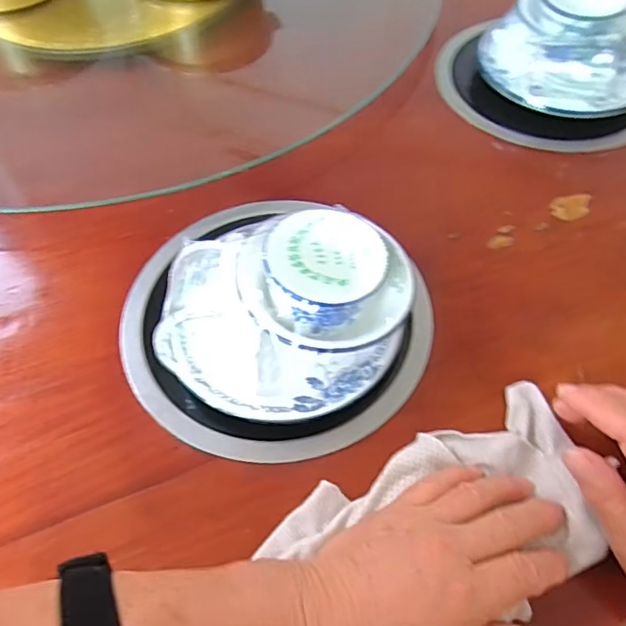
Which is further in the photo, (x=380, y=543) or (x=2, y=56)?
(x=2, y=56)

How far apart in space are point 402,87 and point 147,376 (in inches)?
16.05

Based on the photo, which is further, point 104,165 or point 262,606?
point 104,165

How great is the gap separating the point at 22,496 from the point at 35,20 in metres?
0.53

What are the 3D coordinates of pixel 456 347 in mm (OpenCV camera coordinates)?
(100, 24, 370)

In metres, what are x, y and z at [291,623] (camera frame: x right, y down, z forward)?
(-0.009, 0.134, 0.231)

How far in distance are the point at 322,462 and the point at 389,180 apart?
264mm

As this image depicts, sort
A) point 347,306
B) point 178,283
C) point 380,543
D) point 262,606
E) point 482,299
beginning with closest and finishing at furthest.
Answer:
1. point 262,606
2. point 380,543
3. point 347,306
4. point 178,283
5. point 482,299

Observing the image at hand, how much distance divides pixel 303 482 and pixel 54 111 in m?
0.57

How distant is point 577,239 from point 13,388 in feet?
1.40

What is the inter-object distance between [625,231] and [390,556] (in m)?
0.32

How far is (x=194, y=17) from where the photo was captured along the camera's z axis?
2.014ft

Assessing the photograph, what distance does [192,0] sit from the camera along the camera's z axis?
603 mm

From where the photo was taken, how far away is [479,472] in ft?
1.03

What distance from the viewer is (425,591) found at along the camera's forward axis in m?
0.24

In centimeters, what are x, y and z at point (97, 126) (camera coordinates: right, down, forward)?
(-26.9, -23.2, 66.5)

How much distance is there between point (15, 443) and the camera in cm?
33.9

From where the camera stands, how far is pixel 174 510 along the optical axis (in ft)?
1.03

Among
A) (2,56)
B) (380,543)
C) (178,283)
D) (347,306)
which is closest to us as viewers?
(380,543)

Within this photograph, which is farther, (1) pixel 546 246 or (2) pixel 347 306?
(1) pixel 546 246

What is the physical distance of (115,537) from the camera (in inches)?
12.06

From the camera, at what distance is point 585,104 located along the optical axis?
46.2cm

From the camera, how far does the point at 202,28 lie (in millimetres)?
628
